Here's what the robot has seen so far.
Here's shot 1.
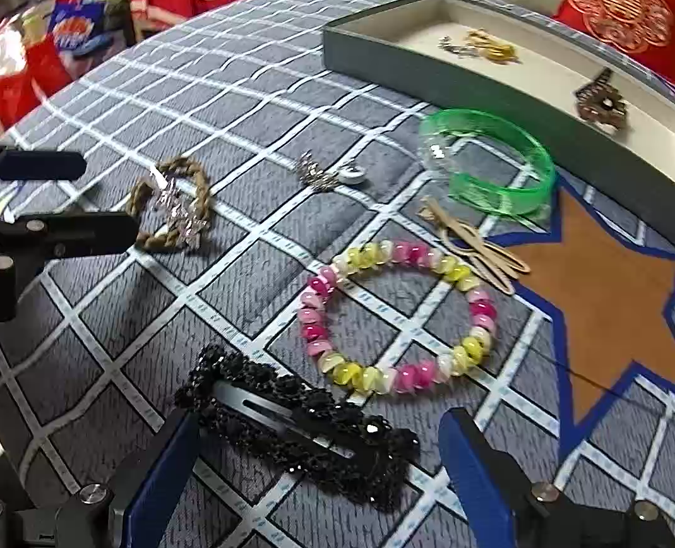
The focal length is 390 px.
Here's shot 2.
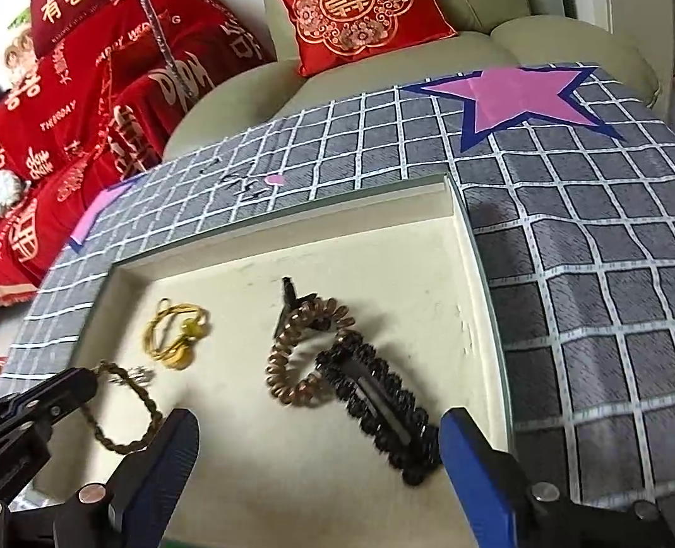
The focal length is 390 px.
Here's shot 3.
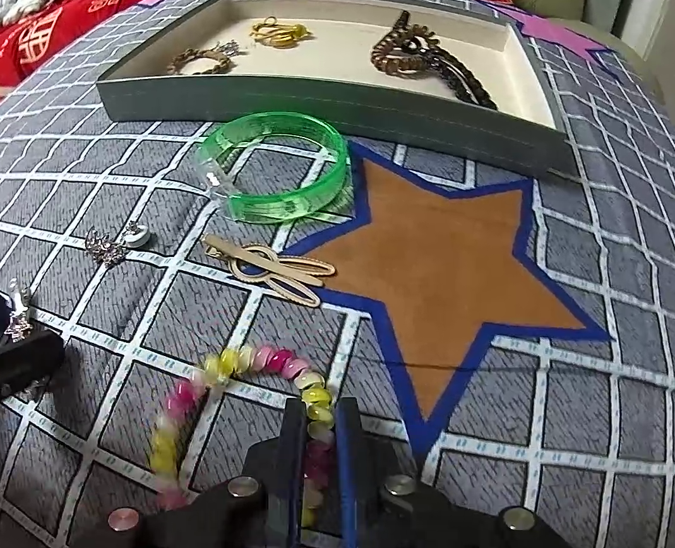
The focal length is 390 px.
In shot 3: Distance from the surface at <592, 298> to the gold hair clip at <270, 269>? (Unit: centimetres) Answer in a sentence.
It's about 14.8 centimetres.
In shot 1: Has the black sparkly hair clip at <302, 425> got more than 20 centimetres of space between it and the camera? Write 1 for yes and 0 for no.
0
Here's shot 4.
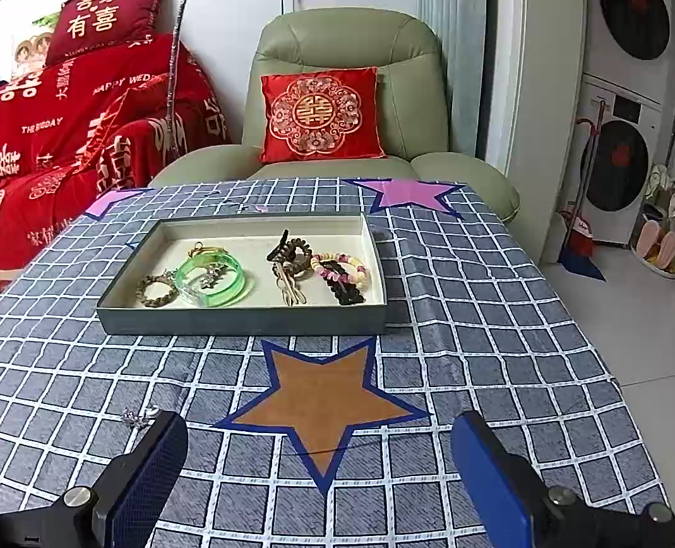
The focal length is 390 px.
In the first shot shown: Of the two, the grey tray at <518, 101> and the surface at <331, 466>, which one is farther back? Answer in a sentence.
The grey tray at <518, 101> is more distant.
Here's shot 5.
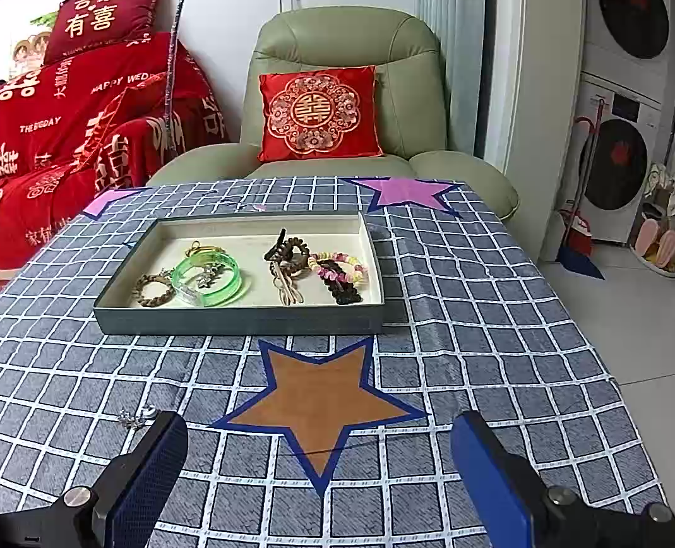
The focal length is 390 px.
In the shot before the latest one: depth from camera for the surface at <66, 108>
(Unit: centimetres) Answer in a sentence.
It's 142.8 centimetres away.
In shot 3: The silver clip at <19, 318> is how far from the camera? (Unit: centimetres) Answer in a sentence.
It's about 13.6 centimetres away.
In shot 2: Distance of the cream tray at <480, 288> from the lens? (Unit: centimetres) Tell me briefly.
Roughly 18.0 centimetres.
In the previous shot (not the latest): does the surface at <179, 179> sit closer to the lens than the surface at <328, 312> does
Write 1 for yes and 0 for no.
0
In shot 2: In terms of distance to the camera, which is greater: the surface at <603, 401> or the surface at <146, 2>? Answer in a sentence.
The surface at <146, 2> is the farther one.
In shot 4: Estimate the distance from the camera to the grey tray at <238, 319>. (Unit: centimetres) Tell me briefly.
About 34.5 centimetres.
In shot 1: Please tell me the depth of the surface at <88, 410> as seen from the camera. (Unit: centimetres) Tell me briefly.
Depth: 11.9 centimetres.
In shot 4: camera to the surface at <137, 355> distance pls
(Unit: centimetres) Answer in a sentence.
The surface at <137, 355> sits about 32.9 centimetres away.
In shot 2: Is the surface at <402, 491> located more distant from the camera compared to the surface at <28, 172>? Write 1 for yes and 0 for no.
0
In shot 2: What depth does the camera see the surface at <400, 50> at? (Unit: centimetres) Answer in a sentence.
Its depth is about 79.6 centimetres.
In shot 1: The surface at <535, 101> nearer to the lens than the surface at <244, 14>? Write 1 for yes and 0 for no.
1
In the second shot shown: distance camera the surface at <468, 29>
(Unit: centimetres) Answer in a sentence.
The camera is 83.6 centimetres from the surface at <468, 29>.
